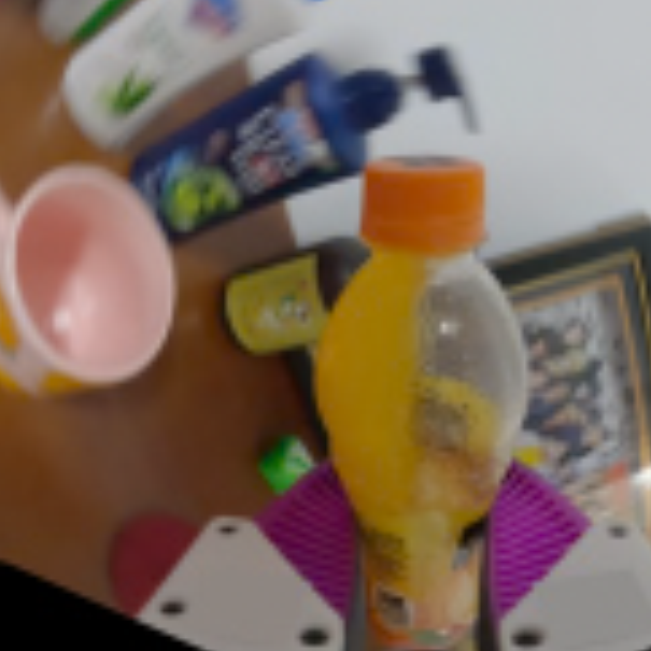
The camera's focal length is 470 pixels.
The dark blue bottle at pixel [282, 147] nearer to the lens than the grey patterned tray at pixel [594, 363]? Yes
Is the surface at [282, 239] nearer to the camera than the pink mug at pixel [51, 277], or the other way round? The pink mug at pixel [51, 277]
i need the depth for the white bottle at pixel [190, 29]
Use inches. 8.8 inches
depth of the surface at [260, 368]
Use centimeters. 42.5 centimeters
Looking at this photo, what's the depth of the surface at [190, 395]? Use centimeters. 34.6 centimeters
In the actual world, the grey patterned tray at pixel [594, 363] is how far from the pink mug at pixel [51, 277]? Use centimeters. 43.6 centimeters
